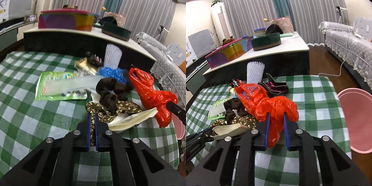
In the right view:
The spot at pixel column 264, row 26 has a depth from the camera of 165.2 cm.
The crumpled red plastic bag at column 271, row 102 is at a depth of 13.0 cm.
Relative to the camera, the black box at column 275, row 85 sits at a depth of 24.2 cm.
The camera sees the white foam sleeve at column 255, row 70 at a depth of 28.5 cm.
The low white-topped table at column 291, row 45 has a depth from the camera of 31.0 cm.
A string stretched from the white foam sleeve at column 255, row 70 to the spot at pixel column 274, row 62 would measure 7.1 cm.
